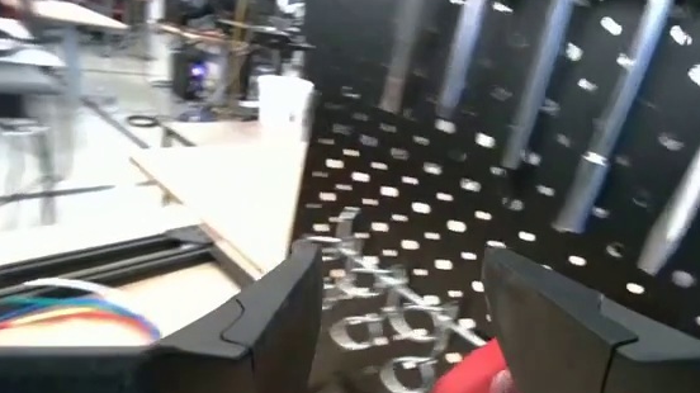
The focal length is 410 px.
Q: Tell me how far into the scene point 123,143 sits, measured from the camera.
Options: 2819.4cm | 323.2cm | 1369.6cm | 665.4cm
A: 323.2cm
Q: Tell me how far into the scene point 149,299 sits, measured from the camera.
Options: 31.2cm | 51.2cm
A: 51.2cm
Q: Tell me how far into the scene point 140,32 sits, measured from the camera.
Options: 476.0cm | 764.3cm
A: 476.0cm
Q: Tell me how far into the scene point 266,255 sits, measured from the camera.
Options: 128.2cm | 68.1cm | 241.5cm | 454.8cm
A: 68.1cm
